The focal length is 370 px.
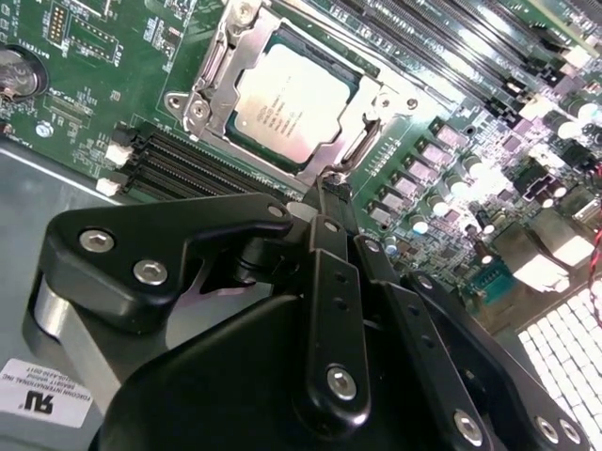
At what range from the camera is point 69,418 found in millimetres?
121

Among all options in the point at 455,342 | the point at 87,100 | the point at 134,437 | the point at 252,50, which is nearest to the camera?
the point at 134,437

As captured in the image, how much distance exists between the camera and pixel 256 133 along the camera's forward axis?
6.76 inches

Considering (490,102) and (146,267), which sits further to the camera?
(490,102)

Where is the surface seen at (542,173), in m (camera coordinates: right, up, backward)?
(0.114, 0.024, -0.174)

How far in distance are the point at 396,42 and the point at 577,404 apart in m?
0.175

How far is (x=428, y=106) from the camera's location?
0.169m

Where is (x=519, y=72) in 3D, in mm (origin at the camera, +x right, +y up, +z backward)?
(92, 63, -155)

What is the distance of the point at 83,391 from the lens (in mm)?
128

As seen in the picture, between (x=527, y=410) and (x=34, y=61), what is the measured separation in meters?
0.218

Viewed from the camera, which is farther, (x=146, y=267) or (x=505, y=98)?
(x=505, y=98)

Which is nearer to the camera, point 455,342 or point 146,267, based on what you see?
point 146,267

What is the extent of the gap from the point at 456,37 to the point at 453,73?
1.5 centimetres

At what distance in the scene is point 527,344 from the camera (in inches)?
7.62

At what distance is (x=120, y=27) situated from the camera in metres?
0.156

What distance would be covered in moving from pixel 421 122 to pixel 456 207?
0.054 meters

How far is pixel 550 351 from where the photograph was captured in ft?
0.596

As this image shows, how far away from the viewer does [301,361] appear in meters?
0.067

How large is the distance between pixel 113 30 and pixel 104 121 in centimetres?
4.3

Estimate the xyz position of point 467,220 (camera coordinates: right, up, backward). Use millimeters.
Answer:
(92, 2, -204)

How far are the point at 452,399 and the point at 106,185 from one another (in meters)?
0.173

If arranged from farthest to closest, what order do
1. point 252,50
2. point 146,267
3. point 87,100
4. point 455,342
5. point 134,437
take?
point 87,100
point 252,50
point 455,342
point 146,267
point 134,437

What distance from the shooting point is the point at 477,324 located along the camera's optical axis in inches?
4.22
